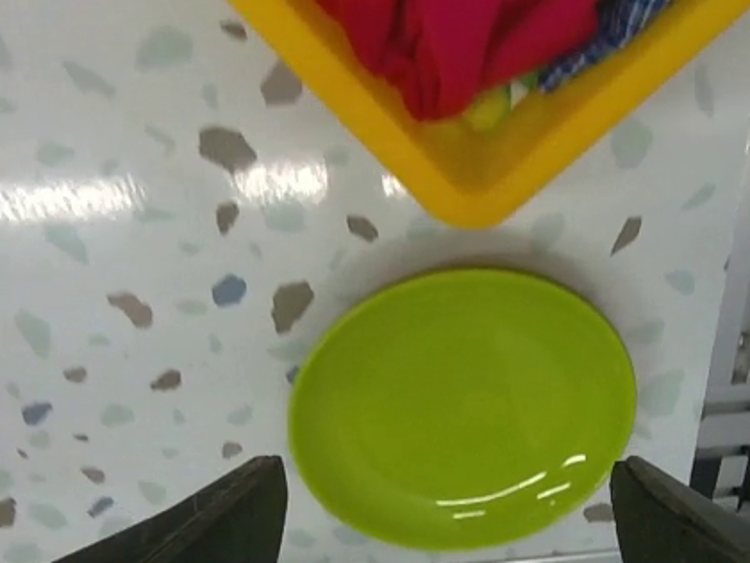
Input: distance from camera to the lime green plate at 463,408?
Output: 0.320 meters
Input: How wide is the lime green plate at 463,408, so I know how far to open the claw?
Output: 0.150 meters
